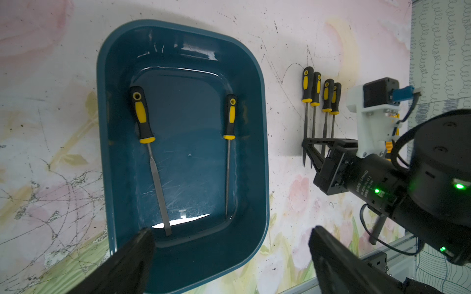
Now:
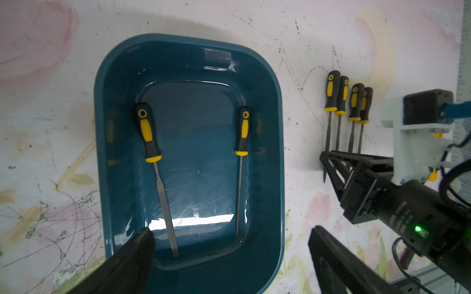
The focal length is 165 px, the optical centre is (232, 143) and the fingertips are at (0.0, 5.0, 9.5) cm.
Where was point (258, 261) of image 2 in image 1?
[246, 234]
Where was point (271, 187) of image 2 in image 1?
[256, 167]
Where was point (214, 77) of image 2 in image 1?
[203, 66]
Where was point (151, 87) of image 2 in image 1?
[144, 72]
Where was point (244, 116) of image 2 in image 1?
[231, 102]
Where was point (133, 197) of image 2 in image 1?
[128, 178]
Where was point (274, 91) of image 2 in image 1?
[257, 79]
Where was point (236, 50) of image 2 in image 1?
[224, 40]
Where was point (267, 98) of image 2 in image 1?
[251, 85]
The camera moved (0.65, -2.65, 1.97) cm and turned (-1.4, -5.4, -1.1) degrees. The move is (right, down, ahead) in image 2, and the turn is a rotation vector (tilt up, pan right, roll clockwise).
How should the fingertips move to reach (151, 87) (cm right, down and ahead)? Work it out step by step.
Same point in image 1: (144, 72)
Lens distortion: small, but non-square pixels can throw off triangulation
Depth ≈ 18.8 cm
Right of the camera ≈ -9.1 cm
Down from the camera ≈ -5.9 cm
From the fingertips = (right, down, depth) - fingertips = (-9.1, -5.9, 18.8) - (0.0, 5.0, 9.5) = (-9.1, -10.9, 9.3) cm
Between the fingers? no
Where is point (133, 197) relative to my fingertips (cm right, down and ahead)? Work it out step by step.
Same point in image 1: (128, 178)
Lens distortion: small
With the camera's turn undone = (128, 178) rotated by (1.4, 5.4, 1.1) degrees = (148, 170)
Parallax in y = 170 - 197 = -27 px
Pixels from centre = 170 - 143 = 27 px
Depth = (focal length * move down - pixels from centre * move ahead) / parallax = (165 * (-2.65) - 27 * 1.97) / (-27) = (-437.25 - 53.19) / (-27) = -490.44 / (-27) = 18.2 cm
Right of the camera ≈ -10.9 cm
Down from the camera ≈ 5.6 cm
From the fingertips = (right, down, depth) - fingertips = (-10.9, 5.6, 18.2) - (0.0, 5.0, 9.5) = (-10.9, 0.6, 8.7) cm
Between the fingers? no
